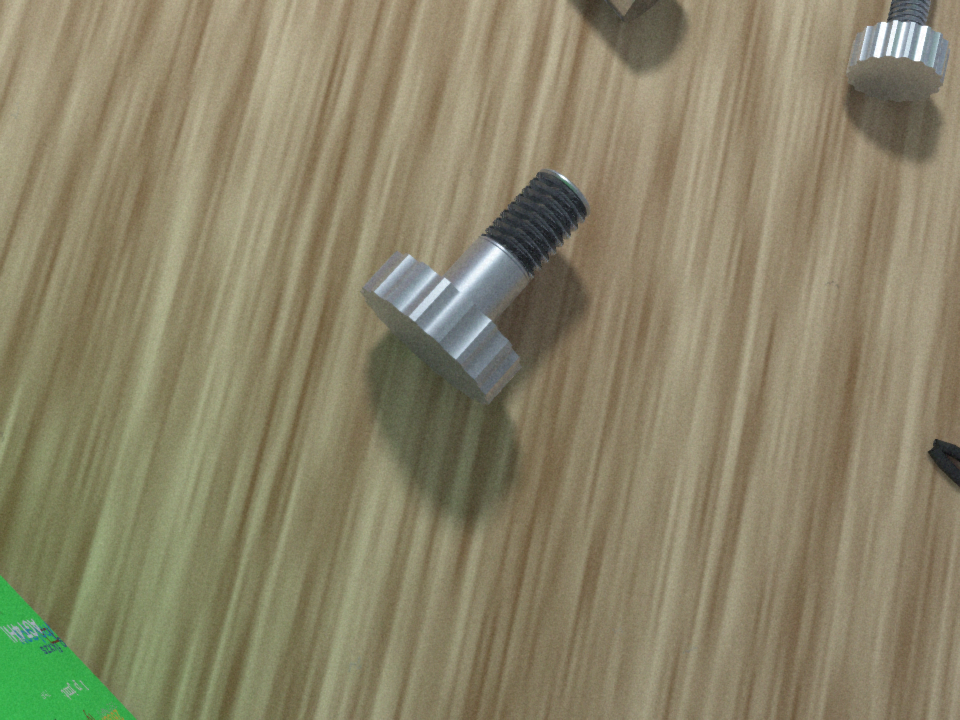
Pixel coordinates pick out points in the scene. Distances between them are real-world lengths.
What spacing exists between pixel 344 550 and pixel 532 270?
0.098m

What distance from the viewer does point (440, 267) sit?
1.061ft

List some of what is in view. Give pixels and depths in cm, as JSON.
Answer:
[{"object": "bolt", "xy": [481, 278], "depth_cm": 28.9}]

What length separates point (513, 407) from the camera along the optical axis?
1.045 ft

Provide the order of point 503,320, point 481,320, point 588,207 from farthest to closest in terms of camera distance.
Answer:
point 503,320, point 588,207, point 481,320

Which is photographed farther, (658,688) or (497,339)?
(658,688)

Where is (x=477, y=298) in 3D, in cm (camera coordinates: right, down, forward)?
(-0.1, -1.7, 28.9)

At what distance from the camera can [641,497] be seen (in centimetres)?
31.7

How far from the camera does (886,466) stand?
32.5 cm

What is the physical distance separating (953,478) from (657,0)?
17.6 centimetres

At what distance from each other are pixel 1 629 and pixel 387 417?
0.382ft

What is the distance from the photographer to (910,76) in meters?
0.325

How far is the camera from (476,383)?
28.0cm

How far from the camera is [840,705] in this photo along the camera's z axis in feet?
1.026

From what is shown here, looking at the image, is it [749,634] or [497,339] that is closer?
[497,339]

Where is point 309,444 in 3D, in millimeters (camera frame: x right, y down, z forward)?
(-50, 25, 312)

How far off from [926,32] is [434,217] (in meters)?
0.158

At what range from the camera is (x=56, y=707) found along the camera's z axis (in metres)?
0.256
